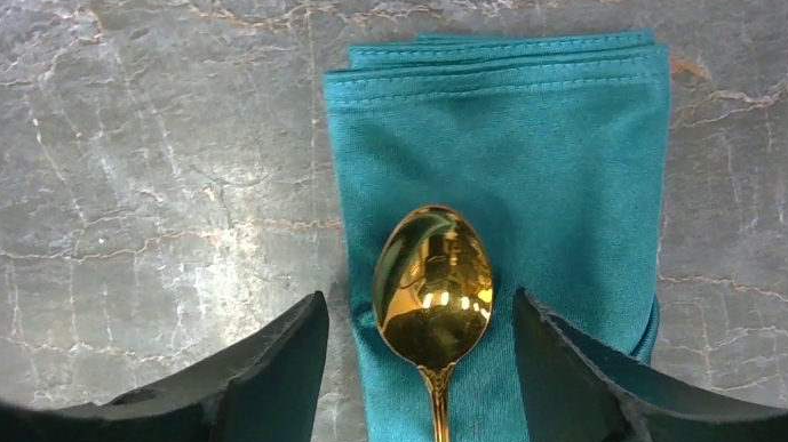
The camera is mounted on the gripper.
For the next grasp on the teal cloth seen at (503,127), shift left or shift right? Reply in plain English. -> In the photo, the teal cloth seen at (503,127) is found to the right of the gripper.
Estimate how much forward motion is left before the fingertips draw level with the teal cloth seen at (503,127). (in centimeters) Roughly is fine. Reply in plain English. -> Along where the gripper points, the separation between its tips and the teal cloth seen at (503,127) is 3 cm.
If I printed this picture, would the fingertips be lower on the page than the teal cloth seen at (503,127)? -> Yes.
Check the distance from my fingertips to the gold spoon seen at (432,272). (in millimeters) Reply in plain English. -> Measured from the fingertips, the gold spoon seen at (432,272) is 18 mm away.
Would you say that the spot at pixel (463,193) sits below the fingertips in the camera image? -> No.
